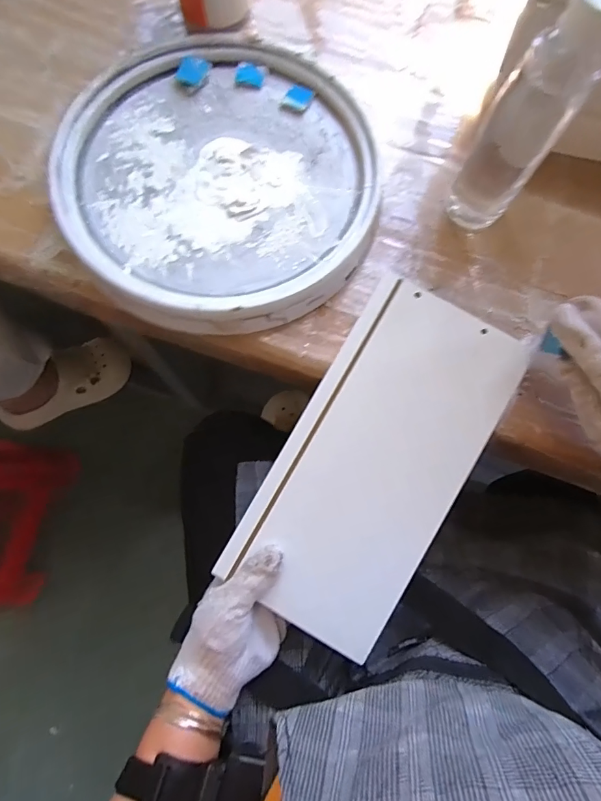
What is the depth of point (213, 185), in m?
0.371
